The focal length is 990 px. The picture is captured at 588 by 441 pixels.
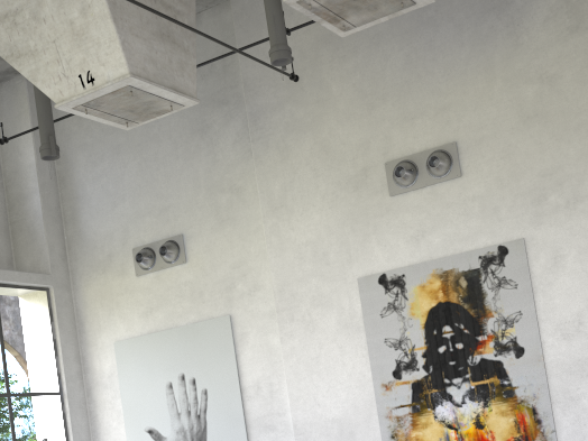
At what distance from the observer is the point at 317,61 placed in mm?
14176

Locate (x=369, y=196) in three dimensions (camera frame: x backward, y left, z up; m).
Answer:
(-13.47, -1.02, 0.30)

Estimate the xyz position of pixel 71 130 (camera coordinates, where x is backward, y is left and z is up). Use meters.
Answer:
(-17.11, 3.74, 1.47)

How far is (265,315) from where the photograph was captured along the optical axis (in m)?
14.6

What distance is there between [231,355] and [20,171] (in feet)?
16.7

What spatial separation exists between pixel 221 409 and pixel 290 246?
281cm

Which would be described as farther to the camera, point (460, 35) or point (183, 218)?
point (183, 218)

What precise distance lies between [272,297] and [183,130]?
3.13 m

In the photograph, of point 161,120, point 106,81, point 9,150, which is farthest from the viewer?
point 9,150

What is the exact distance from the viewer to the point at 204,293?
1526cm

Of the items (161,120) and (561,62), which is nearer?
(561,62)

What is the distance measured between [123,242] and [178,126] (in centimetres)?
208

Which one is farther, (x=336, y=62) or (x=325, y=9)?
(x=336, y=62)

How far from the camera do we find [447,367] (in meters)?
12.5

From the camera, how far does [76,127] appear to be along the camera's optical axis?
17053 millimetres

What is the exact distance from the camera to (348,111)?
13.8m

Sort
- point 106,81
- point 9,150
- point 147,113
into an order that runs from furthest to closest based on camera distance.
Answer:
point 9,150 > point 147,113 > point 106,81

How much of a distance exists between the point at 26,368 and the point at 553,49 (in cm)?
3721

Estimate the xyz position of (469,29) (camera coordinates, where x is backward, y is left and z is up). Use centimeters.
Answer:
(-1303, -224, 238)

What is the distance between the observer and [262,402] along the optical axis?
14.5m

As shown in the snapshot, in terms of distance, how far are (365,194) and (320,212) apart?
722mm

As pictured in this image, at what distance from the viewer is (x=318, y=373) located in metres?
13.5

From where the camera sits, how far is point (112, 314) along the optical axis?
53.1ft
